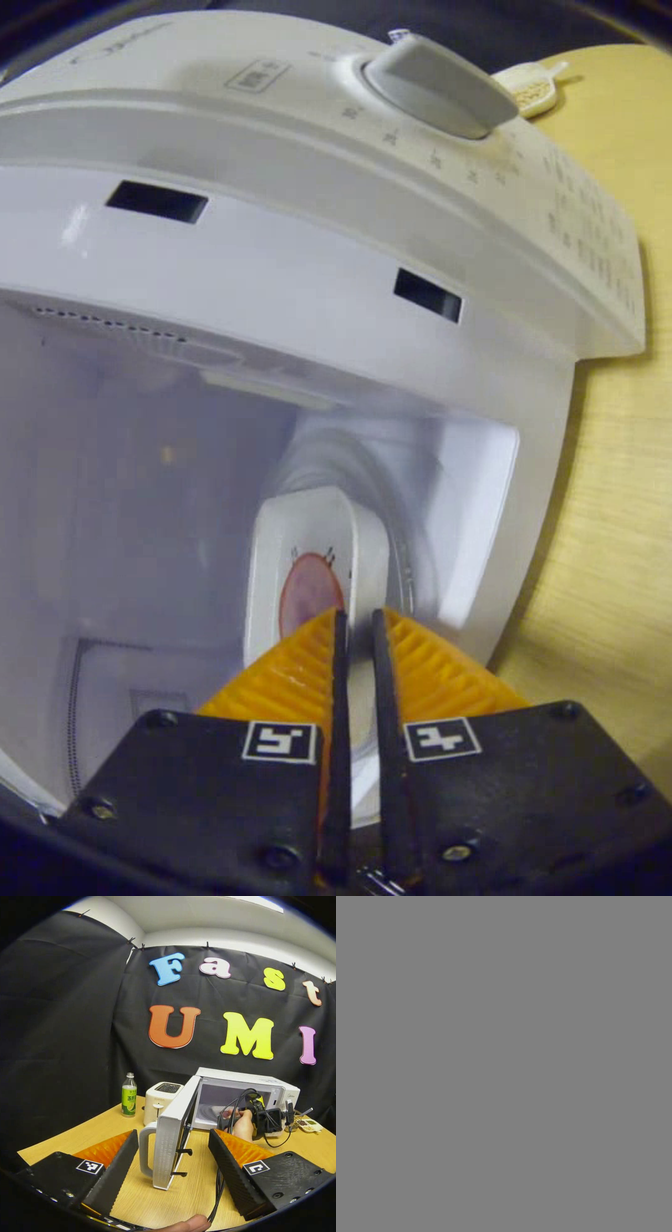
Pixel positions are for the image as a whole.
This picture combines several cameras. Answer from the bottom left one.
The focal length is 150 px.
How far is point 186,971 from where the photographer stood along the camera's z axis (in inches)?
33.30

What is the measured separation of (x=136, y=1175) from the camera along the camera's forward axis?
10.30 inches

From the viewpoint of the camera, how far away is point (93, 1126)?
0.440m

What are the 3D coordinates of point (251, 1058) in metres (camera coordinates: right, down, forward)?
(0.487, -0.041, 0.772)

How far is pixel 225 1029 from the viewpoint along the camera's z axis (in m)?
0.810

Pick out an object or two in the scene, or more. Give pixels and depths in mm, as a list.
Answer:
- open door [173, 1132]: 173 mm

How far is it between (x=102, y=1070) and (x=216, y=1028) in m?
0.741

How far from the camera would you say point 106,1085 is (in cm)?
89.5

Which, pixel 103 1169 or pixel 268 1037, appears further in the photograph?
pixel 268 1037

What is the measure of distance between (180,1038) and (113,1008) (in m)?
0.485

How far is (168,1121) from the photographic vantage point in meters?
0.174

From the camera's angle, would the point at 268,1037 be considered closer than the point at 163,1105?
No

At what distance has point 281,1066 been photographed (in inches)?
27.81

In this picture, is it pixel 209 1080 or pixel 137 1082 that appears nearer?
pixel 209 1080

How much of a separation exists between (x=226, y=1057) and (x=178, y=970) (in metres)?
0.752

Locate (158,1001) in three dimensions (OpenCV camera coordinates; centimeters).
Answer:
(-6.7, -45.7, 88.1)

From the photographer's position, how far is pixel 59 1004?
1.799ft

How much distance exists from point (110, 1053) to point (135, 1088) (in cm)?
44.8
